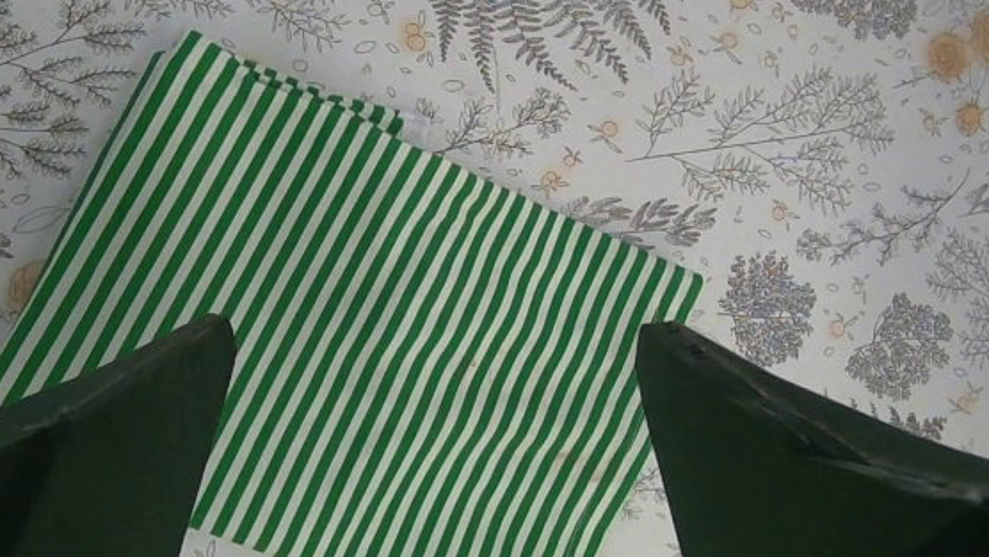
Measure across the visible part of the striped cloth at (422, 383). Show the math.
True size ~ 27.4 cm
Opposite edges: (75, 208), (631, 489)
Size in the image = sqrt((631 - 75)**2 + (489 - 208)**2) = 623 px
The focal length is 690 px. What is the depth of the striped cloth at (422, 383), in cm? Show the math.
Distance from the camera = focal length * true size / size in the image = 690 * 27.4 / 623 = 30.3 cm
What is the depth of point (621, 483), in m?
0.33
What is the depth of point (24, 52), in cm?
29.0
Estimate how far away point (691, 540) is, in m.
0.12
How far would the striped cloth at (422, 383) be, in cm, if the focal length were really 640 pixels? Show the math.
Distance from the camera = focal length * true size / size in the image = 640 * 27.4 / 623 = 28.1 cm
